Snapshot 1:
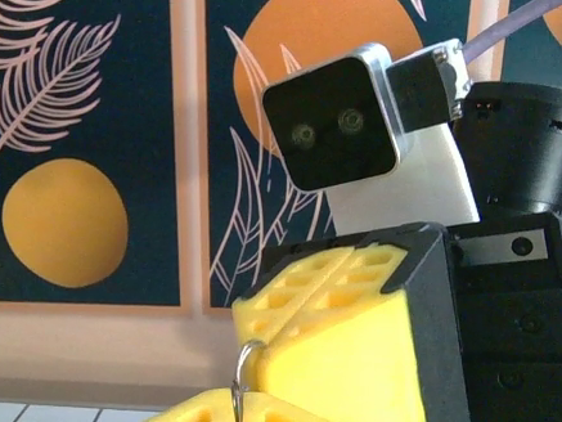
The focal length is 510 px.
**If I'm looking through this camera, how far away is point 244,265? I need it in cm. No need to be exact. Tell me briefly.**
Estimated at 69 cm.

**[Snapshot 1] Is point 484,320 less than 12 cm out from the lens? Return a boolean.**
false

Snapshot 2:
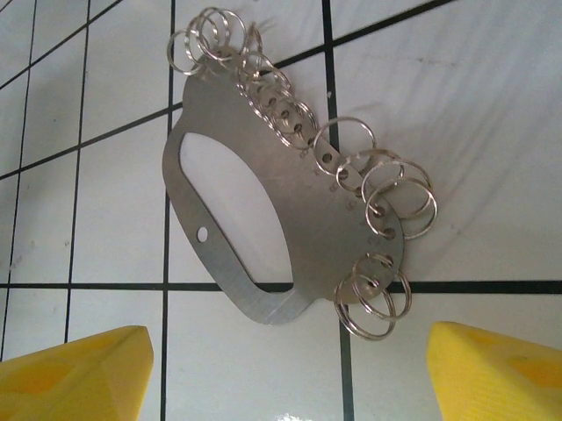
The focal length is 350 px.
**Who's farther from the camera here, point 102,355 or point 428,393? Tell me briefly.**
The more distant is point 428,393.

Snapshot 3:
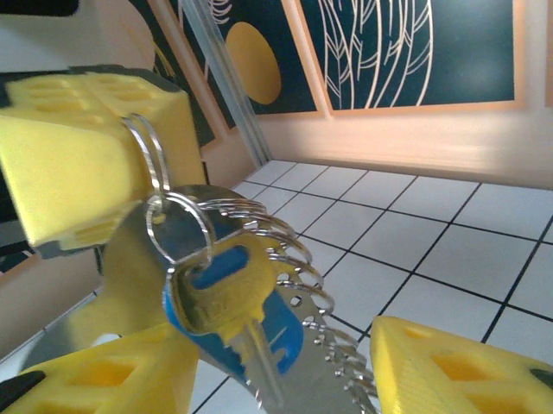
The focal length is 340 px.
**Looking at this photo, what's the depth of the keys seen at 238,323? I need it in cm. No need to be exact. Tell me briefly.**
Depth: 9 cm.

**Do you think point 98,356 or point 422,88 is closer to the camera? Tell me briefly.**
It looks like point 98,356 is nearer.

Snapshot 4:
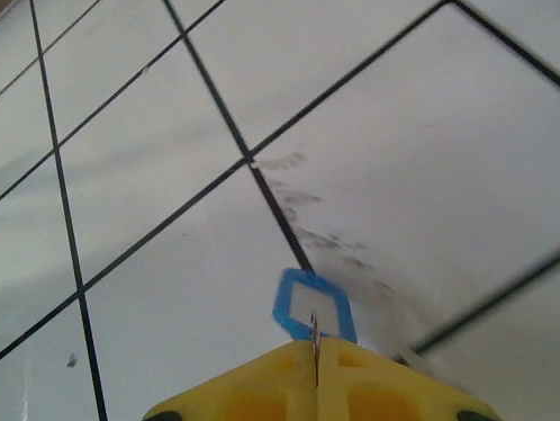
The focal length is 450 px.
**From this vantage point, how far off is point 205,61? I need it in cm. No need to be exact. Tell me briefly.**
Approximately 22 cm.

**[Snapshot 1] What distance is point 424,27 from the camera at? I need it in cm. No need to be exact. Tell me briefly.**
About 62 cm.

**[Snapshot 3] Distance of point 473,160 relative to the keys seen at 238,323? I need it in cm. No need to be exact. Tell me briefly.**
Roughly 54 cm.

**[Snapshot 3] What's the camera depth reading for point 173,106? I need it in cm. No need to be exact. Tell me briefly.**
9 cm or so.

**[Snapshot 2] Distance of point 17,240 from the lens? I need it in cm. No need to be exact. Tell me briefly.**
Approximately 29 cm.

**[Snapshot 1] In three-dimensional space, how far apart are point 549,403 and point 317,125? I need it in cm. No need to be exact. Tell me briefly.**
About 11 cm, straight-line.

